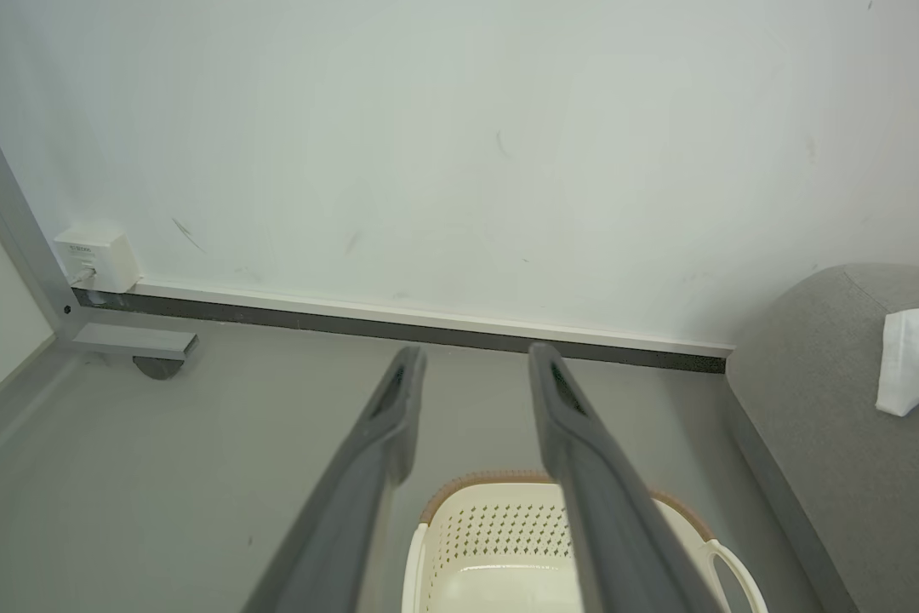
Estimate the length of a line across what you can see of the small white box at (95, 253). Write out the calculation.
Real size ≈ 10.6 cm
Edge pixels: (85, 226), (110, 291)
Apparent size = sqrt((110 - 85)^2 + (291 - 226)^2) = 70 px
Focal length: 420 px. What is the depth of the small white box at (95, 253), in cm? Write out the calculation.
Depth = focal length * real size / apparent size = 420 * 10.6 / 70 = 63.6 cm
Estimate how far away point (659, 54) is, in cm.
50.4
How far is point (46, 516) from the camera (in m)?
0.48
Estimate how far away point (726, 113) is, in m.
0.54
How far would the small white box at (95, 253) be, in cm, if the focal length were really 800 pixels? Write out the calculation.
Depth = focal length * real size / apparent size = 800 * 10.6 / 70 = 121.1 cm
